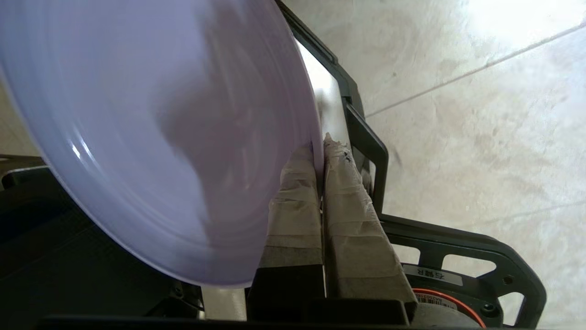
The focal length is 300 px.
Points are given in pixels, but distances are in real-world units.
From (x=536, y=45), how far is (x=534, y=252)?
43.5 centimetres

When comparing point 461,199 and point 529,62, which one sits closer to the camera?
point 529,62

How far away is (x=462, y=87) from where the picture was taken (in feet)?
1.79

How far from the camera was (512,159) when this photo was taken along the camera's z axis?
571 millimetres

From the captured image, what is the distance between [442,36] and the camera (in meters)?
0.52

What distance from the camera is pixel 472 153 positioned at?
0.59 m

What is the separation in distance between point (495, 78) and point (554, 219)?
0.32 m

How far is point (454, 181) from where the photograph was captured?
24.65 inches

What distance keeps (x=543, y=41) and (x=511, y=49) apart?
4.4 cm

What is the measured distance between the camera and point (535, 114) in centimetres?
52.6

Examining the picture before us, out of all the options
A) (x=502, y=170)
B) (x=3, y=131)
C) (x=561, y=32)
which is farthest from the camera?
(x=3, y=131)

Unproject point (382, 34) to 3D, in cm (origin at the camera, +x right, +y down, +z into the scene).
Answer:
(16.4, -25.3, 55.6)

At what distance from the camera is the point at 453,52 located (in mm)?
526

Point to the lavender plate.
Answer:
[151,138]

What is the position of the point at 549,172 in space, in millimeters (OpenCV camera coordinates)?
(488, 9, 560)

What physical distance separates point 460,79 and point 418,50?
93 millimetres

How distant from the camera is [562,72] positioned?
1.601ft

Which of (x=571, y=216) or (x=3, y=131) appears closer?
(x=571, y=216)
